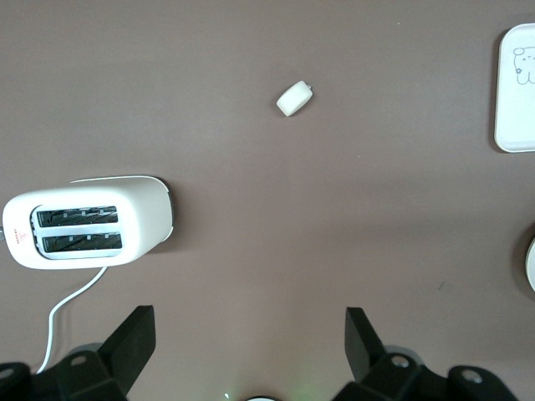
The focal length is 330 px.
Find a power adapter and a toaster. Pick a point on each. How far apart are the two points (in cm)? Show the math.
Power adapter: at (294, 98), depth ≈ 57.1 cm
Toaster: at (84, 229), depth ≈ 53.1 cm
Difference across the image ≈ 41.9 cm
Depth difference = 57.1 - 53.1 = 4.0 cm
Distance = √(difference across the image² + depth difference²) = √(41.9² + 4.0²) = 42.1 cm
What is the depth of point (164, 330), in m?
0.70
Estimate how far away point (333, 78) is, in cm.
59.7
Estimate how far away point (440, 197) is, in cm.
62.8
